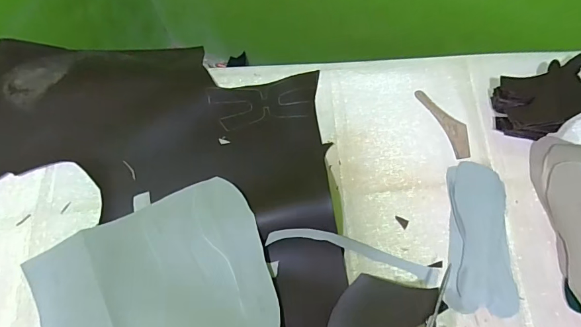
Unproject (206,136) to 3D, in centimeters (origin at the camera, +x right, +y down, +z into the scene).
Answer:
(-15.3, -5.0, 73.2)

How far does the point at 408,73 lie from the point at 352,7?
0.445 m

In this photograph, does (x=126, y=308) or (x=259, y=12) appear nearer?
(x=126, y=308)

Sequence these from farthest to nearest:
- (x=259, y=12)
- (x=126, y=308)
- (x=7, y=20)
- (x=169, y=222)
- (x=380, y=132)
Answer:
1. (x=259, y=12)
2. (x=7, y=20)
3. (x=380, y=132)
4. (x=169, y=222)
5. (x=126, y=308)

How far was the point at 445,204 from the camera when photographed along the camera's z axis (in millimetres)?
687

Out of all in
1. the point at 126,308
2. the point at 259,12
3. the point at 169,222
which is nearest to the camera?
the point at 126,308

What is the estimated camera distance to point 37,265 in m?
0.649

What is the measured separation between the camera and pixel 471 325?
0.618m

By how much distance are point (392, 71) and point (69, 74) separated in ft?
2.053

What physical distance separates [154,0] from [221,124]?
0.840 m

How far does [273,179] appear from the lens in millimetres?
712

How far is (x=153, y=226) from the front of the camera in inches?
26.10

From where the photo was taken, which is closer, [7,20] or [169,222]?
[169,222]

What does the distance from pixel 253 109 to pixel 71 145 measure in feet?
1.087

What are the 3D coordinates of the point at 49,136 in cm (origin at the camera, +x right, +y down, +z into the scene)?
(-43.2, -4.8, 72.6)

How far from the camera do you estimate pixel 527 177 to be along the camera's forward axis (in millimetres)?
693

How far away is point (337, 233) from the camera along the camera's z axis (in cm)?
66.6

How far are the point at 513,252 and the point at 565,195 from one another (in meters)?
0.123

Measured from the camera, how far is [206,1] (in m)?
1.331

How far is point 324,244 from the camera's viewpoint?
0.664m

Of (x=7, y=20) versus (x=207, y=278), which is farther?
(x=7, y=20)

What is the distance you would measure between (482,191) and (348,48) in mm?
692

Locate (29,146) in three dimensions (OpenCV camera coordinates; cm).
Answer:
(-46.3, -3.0, 71.6)
